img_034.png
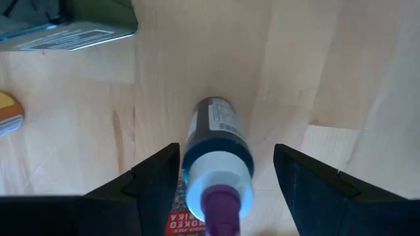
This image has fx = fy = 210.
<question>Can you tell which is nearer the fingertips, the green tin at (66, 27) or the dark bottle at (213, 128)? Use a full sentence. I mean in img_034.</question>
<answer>The fingertips lie closer to one of the green tin at (66, 27) and the dark bottle at (213, 128): the dark bottle.</answer>
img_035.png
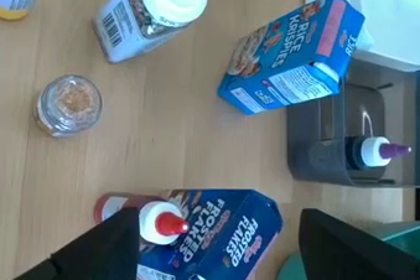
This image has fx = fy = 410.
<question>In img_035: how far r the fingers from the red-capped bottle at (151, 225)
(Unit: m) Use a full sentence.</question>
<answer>The Euclidean distance from the gripper fingertips to the red-capped bottle at (151, 225) is 0.153 metres.</answer>
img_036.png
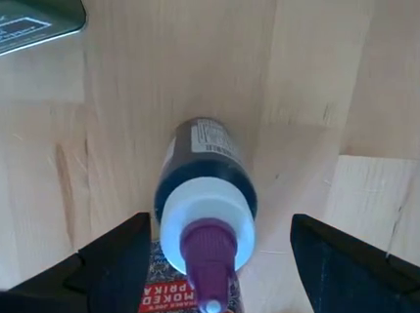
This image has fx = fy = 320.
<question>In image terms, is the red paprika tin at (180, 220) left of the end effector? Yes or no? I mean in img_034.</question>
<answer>Yes.</answer>
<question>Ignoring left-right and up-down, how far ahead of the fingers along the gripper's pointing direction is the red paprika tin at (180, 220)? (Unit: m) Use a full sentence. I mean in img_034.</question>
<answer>The approach depth from the fingertips to the red paprika tin at (180, 220) is about 0.017 metres.</answer>
